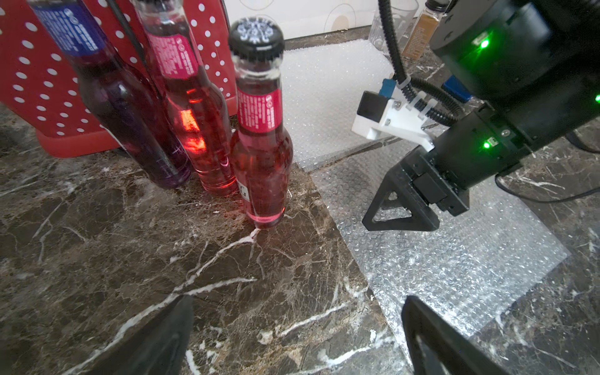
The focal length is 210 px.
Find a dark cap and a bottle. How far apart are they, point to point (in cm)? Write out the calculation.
Dark cap: at (257, 43), depth ≈ 9.8 cm
Bottle: at (119, 98), depth ≈ 17.7 cm
Difference across the image ≈ 13.2 cm
Depth difference = 17.7 - 9.8 = 7.9 cm
Total distance = √(difference across the image² + depth difference²) = √(13.2² + 7.9²) = 15.4 cm
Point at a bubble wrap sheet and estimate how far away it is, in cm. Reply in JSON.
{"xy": [469, 266], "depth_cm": 28.3}
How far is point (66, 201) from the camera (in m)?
0.266
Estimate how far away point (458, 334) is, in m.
0.071
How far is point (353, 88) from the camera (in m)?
0.423
